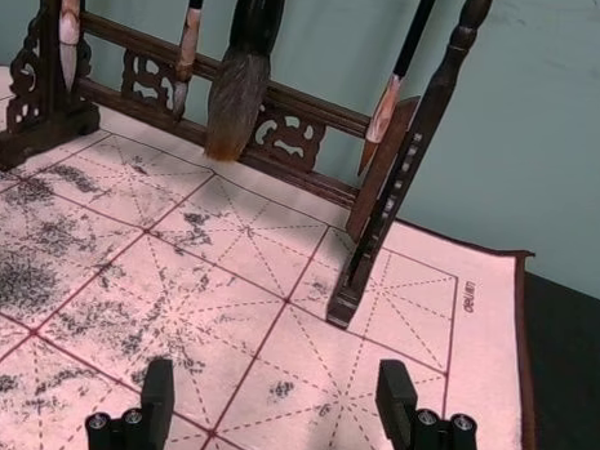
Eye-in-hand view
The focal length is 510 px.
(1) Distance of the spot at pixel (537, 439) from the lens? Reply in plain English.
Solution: Looking through the camera, the spot at pixel (537, 439) is about 11 in away.
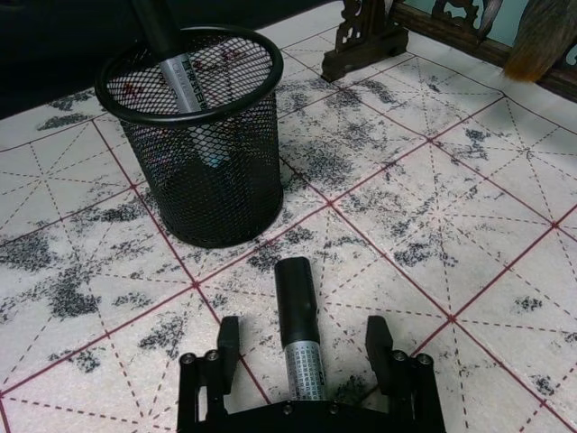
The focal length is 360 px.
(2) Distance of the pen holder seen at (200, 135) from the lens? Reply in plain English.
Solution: Looking through the camera, the pen holder seen at (200, 135) is about 6 in away.
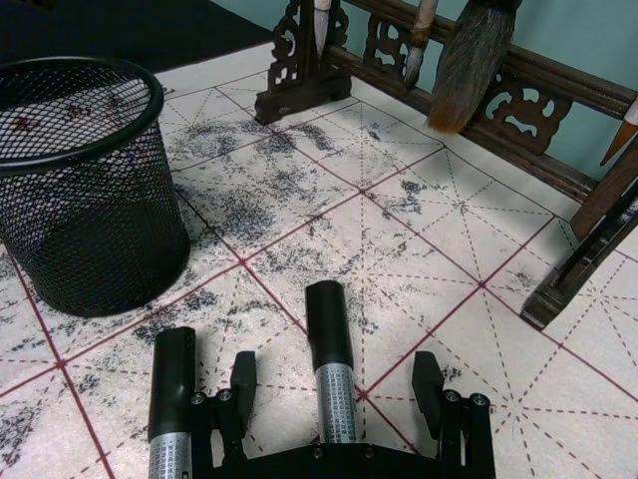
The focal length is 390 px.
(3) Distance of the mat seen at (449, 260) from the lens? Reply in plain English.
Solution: Looking through the camera, the mat seen at (449, 260) is about 9 in away.
